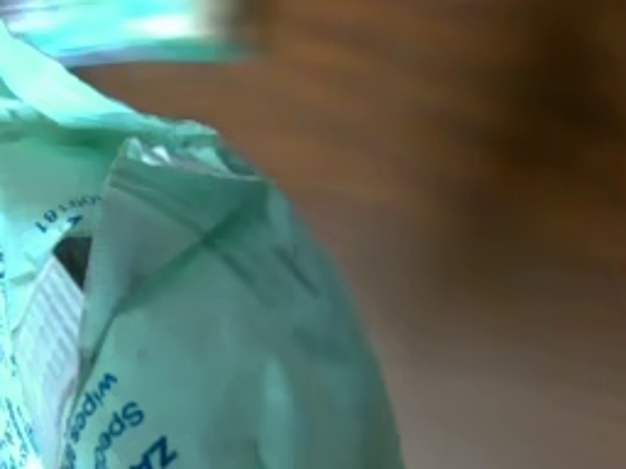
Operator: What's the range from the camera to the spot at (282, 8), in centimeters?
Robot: Its depth is about 26.0 centimeters.
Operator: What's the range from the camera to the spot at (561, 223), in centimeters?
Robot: Its depth is about 24.0 centimeters.
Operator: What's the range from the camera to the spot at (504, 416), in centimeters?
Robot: Its depth is about 24.1 centimeters.
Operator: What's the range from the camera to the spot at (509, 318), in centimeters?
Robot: Its depth is about 24.2 centimeters.
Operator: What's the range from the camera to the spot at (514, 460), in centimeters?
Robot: Its depth is about 24.0 centimeters.
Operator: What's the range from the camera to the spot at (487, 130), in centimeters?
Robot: Its depth is about 24.5 centimeters.
